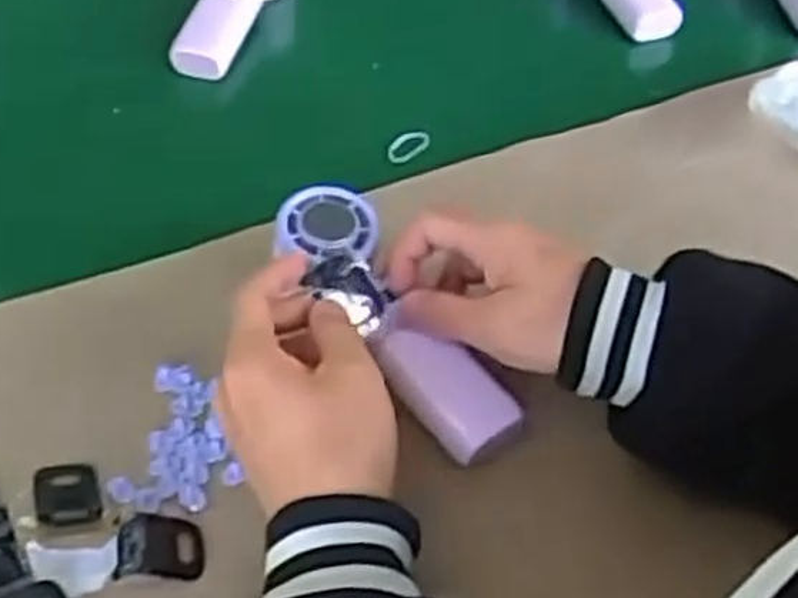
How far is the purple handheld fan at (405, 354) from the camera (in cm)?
53.5
